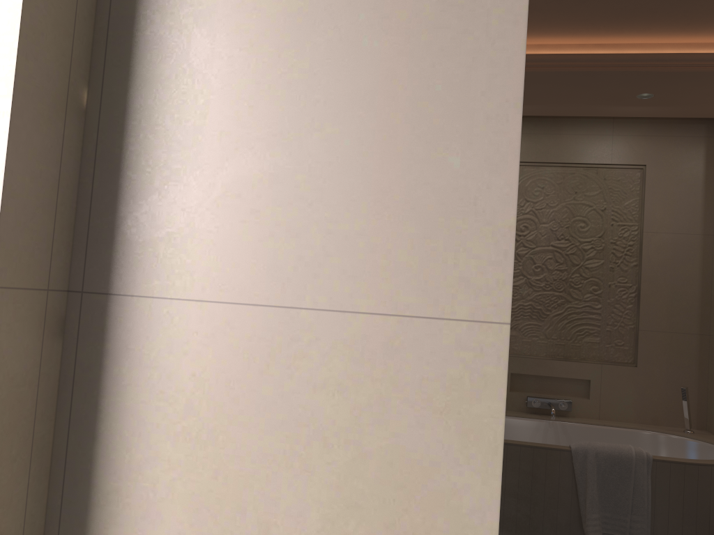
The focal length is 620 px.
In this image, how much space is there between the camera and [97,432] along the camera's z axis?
26.3 inches

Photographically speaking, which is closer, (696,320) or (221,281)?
(221,281)

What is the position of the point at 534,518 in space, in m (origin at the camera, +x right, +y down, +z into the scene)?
(0.87, 1.24, 3.04)

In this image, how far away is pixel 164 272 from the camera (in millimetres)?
668

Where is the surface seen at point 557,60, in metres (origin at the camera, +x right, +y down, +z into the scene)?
(1.07, -1.10, 3.29)

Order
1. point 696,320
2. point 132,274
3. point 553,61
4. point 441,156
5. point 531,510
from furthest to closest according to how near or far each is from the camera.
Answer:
point 696,320 → point 553,61 → point 531,510 → point 132,274 → point 441,156

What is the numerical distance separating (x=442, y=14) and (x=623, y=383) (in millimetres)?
3872

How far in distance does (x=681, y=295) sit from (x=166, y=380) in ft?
13.2

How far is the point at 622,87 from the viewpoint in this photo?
3.48 m

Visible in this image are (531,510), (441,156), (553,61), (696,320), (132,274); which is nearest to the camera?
(441,156)

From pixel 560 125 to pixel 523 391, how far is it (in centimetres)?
181

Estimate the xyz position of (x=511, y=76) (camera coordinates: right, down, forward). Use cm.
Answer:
(15, -19, 61)

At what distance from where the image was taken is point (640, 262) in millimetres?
4044

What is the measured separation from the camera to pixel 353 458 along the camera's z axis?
0.62 m

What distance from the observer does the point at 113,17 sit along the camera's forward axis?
70 cm

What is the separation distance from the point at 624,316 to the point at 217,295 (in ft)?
12.8

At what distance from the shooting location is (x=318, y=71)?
652mm

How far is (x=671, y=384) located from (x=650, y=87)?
1.86 metres

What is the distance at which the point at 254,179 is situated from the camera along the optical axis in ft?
2.15

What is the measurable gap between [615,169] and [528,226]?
2.23 ft

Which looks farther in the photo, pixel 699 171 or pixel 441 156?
pixel 699 171

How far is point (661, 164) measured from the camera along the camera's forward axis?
4048mm

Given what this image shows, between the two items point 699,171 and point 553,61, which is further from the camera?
point 699,171
